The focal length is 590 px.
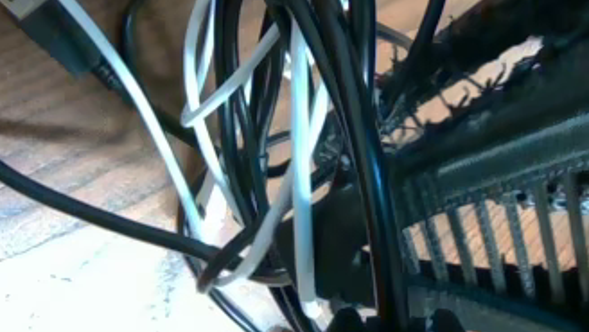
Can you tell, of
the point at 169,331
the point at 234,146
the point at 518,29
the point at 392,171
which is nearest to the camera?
the point at 392,171

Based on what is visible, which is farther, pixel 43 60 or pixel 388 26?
pixel 388 26

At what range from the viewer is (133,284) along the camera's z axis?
0.205 metres

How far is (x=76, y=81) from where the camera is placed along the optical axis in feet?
0.626

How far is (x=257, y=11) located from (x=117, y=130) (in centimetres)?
6.5

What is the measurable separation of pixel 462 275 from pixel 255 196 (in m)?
0.073

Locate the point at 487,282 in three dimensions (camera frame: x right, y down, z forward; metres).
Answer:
(0.034, 0.020, 0.098)

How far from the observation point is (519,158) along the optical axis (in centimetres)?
7.4

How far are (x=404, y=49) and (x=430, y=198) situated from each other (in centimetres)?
17.9

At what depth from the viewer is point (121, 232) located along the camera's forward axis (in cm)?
19.2

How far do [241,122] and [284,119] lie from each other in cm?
6.8

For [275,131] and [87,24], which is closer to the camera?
[87,24]

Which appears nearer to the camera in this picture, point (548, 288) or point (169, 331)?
point (548, 288)

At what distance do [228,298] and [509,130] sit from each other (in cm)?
16.5

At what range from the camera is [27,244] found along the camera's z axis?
189 millimetres

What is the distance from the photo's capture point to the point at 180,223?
0.211 meters

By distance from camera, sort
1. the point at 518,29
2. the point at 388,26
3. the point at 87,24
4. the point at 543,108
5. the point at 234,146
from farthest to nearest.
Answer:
the point at 388,26 > the point at 87,24 > the point at 234,146 > the point at 518,29 > the point at 543,108

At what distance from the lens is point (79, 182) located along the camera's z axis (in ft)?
0.637

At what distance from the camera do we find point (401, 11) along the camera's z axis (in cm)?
25.2

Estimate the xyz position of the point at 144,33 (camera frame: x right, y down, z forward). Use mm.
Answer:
(-48, -44, 200)

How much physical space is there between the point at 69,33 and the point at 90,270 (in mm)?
73

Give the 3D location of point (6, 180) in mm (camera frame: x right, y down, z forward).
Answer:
(-79, 4, 180)

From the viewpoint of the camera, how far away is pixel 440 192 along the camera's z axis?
0.085 metres
